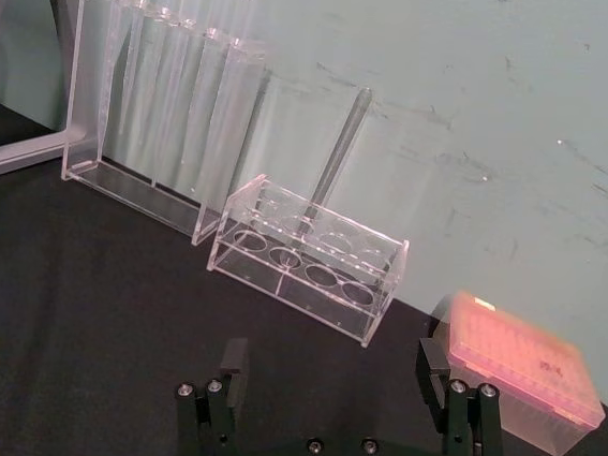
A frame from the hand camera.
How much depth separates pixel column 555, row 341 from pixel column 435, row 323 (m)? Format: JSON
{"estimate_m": 0.057}
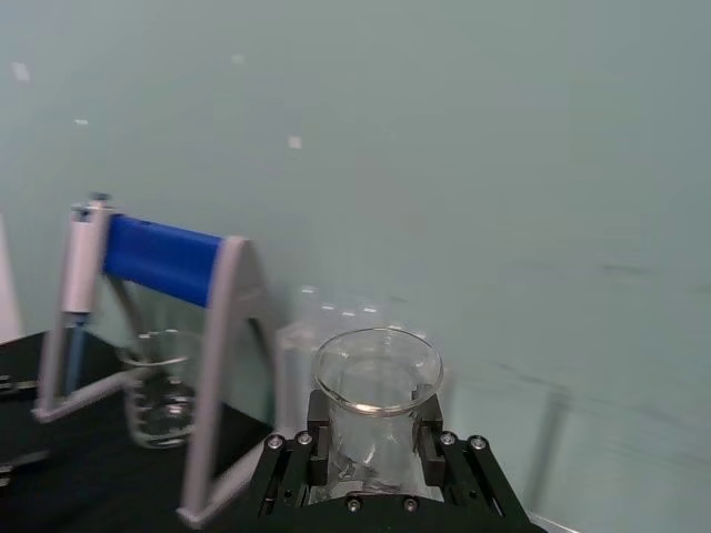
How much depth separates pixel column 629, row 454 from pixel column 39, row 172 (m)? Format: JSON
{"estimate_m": 0.443}
